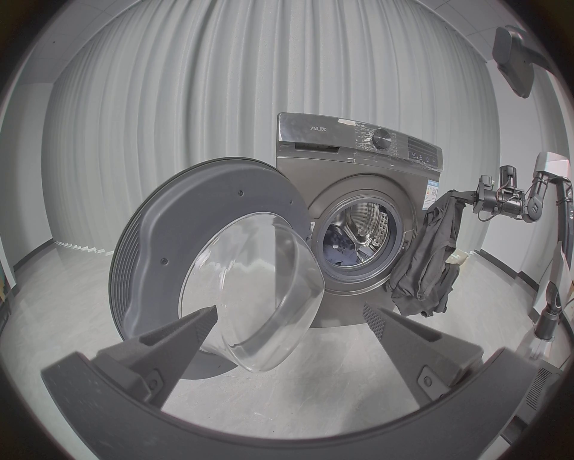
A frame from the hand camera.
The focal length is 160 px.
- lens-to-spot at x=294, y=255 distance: 28.1 centimeters.
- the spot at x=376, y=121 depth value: 80.6 centimeters.
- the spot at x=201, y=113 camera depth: 72.5 centimeters.
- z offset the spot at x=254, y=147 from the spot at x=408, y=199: 41.5 centimeters.
